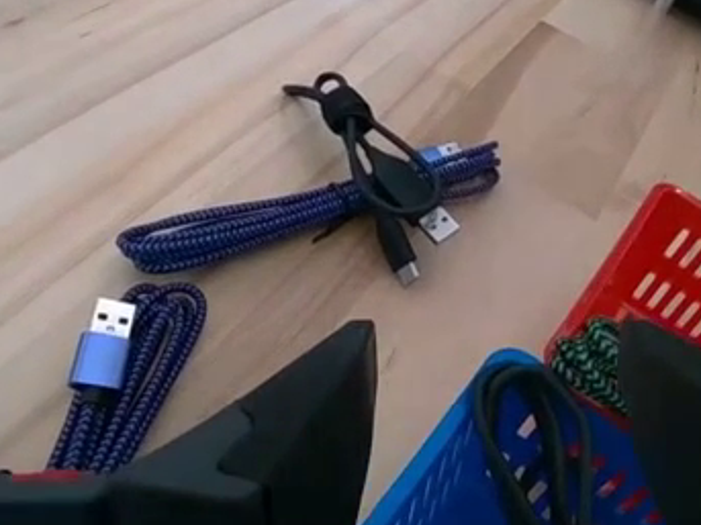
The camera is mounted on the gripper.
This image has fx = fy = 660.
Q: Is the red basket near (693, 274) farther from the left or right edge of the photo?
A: left
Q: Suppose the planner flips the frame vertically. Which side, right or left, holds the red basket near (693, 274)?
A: right
